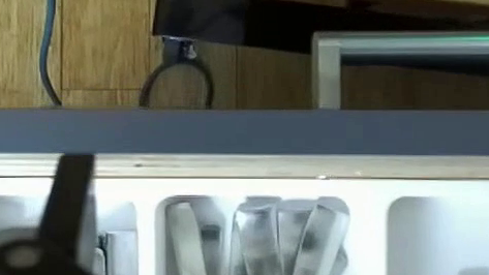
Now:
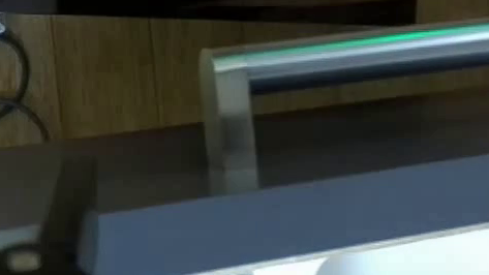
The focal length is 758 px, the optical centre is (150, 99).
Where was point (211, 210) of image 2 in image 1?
[294, 110]
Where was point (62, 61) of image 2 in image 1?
[241, 89]
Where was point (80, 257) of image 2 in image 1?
on the gripper
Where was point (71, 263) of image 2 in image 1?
on the gripper
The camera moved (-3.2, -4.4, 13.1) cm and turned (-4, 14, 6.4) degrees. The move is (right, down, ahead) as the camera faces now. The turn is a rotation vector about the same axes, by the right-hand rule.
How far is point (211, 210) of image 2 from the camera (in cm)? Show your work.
In image 1: (294, 110)
Lens distortion: small
Without the rotation = (294, 110) rotated by (4, -14, -6.4) degrees = (105, 52)
Parallax in y = 52 − 210 = -158 px
Pixels from centre = 52 − 99 = -47 px
Depth = (focal length × move down − pixels from centre × move ahead) / parallax = (758 × (-4.4) − (-47) × 13.1) / (-158) = (-3335.2 − (-615.7)) / (-158) = -2719.5 / (-158) = 17.2 cm
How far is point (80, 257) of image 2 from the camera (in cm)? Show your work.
In image 1: it moves with the camera, so can't triangulate
Depth by eye ≈ 12.9 cm
